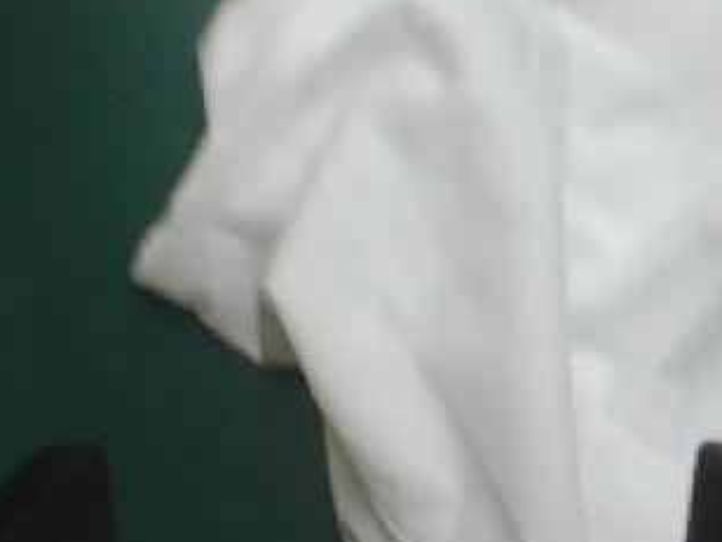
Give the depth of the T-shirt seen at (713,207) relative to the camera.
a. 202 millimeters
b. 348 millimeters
b.

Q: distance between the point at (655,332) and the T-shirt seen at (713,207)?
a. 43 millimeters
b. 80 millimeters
a.

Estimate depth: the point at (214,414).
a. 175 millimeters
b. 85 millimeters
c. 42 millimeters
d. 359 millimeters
d.

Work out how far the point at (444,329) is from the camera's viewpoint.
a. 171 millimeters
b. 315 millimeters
b.

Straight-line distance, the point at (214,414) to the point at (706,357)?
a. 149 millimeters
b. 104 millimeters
a.

